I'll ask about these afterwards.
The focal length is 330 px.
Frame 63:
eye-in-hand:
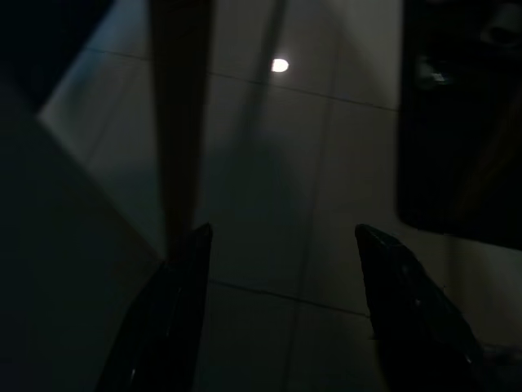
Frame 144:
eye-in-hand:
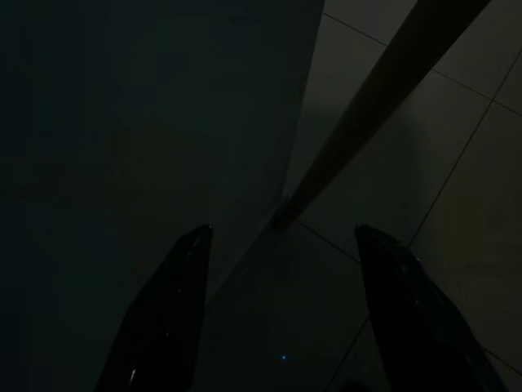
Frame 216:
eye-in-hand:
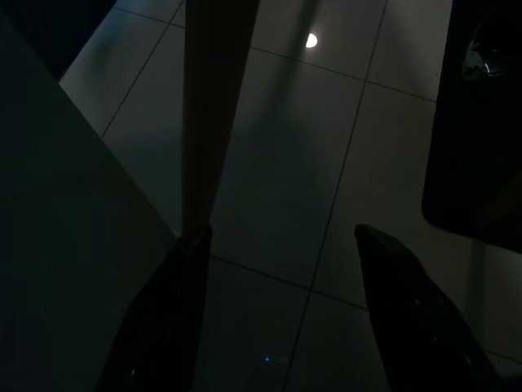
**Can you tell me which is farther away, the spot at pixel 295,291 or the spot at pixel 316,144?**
spot at pixel 316,144

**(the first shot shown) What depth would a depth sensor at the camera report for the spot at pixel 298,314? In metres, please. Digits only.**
0.661

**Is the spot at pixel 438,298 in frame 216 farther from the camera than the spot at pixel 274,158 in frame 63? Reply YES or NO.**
NO

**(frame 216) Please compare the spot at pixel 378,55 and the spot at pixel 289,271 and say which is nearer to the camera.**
spot at pixel 289,271

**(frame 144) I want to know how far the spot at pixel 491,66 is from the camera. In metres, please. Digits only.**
0.843

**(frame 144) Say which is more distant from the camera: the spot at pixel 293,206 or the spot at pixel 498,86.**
spot at pixel 498,86

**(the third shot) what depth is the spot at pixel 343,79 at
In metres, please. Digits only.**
0.846

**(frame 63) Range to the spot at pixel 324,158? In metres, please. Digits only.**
0.829

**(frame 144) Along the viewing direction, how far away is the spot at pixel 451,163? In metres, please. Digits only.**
0.756

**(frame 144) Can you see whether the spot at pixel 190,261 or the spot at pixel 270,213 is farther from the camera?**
spot at pixel 270,213

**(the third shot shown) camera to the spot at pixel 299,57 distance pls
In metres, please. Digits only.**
0.858

